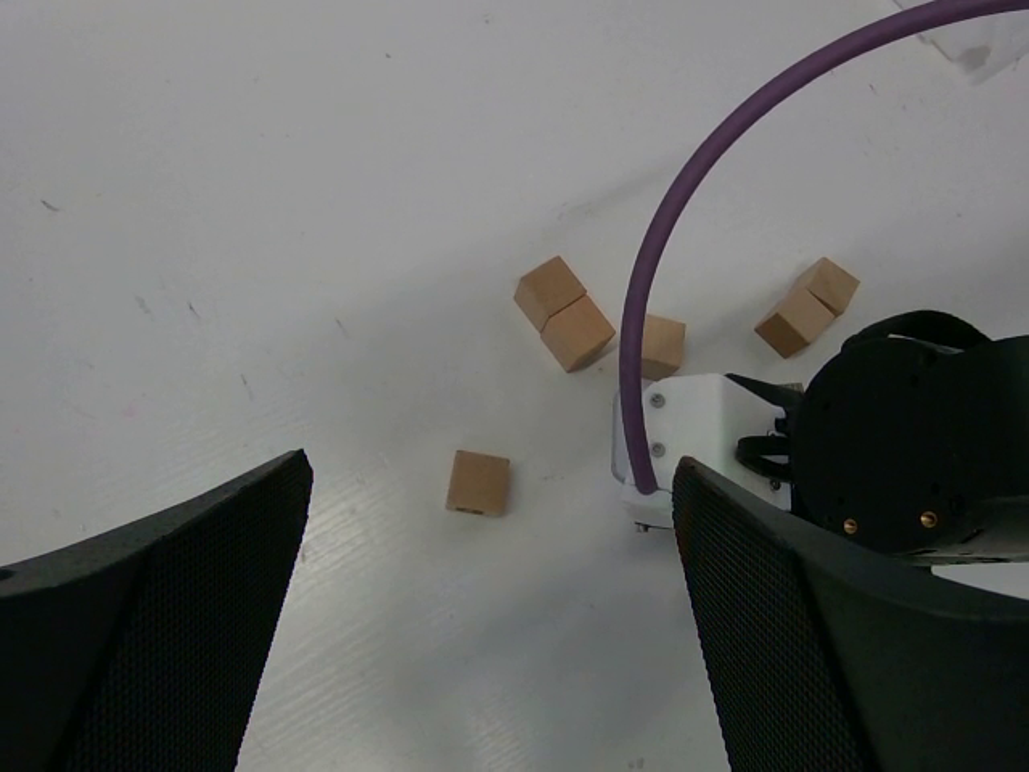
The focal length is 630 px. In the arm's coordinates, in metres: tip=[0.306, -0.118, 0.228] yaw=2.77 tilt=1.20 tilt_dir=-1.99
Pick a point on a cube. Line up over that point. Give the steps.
Cube: pixel (479, 478)
Going straight down, the gripper lands at: (452, 542)
Offset right in the image ≈ 0.012 m
Offset up in the image ≈ 0.032 m
Image right, in the arm's axes = (cos(yaw), sin(yaw)) = (cos(2.77), sin(2.77)) = (-0.932, 0.363)
Image up, in the arm's axes = (-sin(yaw), cos(yaw)) = (-0.363, -0.932)
Move = offset right · image right + offset up · image up = 0.012 · (-0.932, 0.363) + 0.032 · (-0.363, -0.932) = (-0.023, -0.025) m
New position = tip + move = (0.306, -0.118) + (-0.023, -0.025) = (0.283, -0.143) m
Length of the move = √((-0.023)² + (-0.025)²) = 0.034 m
Lined up before moving (within 0.02 m)? 0.034 ≥ 0.02, so no
